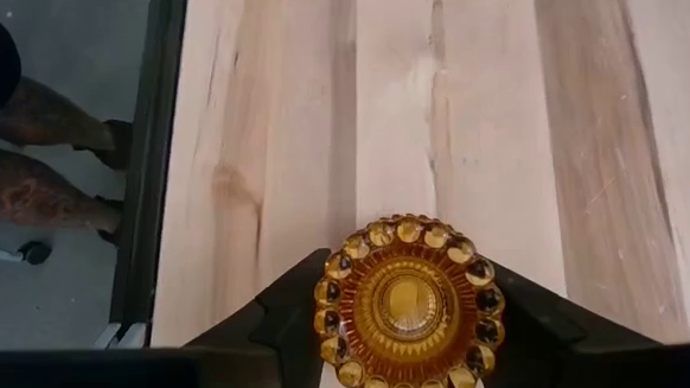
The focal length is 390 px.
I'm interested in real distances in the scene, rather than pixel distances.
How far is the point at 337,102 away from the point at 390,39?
0.043 metres

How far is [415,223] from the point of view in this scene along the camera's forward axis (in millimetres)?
81

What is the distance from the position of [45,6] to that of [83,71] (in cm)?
33.4

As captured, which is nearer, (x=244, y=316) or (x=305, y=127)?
(x=244, y=316)

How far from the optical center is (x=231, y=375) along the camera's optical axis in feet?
0.137

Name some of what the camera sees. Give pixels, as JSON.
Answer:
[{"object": "amber glass holder", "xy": [408, 309]}]

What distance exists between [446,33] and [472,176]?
75mm

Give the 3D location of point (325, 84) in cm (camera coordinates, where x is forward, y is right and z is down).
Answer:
(19.7, -1.0, -5.6)

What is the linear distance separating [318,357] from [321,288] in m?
0.017

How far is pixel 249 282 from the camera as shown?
0.596ft

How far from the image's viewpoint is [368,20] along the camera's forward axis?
0.201 meters

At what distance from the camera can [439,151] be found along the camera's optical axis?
0.180 meters

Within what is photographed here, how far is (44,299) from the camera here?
1193mm

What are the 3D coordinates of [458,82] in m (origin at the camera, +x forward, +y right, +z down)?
(0.185, 0.055, -0.054)

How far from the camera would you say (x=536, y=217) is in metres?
0.165

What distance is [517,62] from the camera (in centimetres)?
18.2

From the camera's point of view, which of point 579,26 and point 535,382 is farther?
point 579,26
